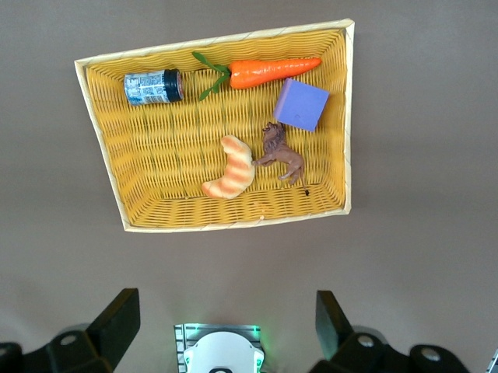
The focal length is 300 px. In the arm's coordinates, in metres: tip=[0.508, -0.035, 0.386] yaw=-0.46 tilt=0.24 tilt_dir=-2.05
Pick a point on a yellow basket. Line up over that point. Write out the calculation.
Yellow basket: pixel (161, 148)
Spot straight below the gripper: (242, 150)
Gap right in the image ≈ -0.142 m
Gap up in the image ≈ -0.001 m
Image right, in the arm's axes = (cos(yaw), sin(yaw)) = (cos(-0.46), sin(-0.46)) = (0.896, -0.444)
Image up, in the arm's axes = (-sin(yaw), cos(yaw)) = (0.444, 0.896)
Move = gap right · image right + gap up · image up = -0.142 · (0.896, -0.444) + (-0.001) · (0.444, 0.896) = (-0.128, 0.062) m
New position = tip + move = (0.508, -0.035) + (-0.128, 0.062) = (0.380, 0.027) m
Length of the move = √((-0.128)² + 0.062²) = 0.142 m
Lined up to begin with (within 0.02 m)? 0.142 ≥ 0.02, so no
